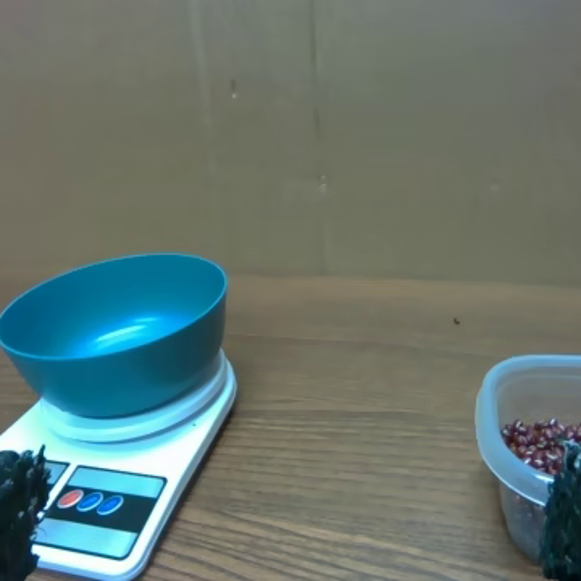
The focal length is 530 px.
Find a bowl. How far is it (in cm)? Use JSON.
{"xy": [108, 333], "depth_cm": 45.6}
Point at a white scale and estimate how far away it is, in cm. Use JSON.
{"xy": [123, 462], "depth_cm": 34.3}
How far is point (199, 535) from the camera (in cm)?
31.4
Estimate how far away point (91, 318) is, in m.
0.450
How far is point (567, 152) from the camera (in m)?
0.526
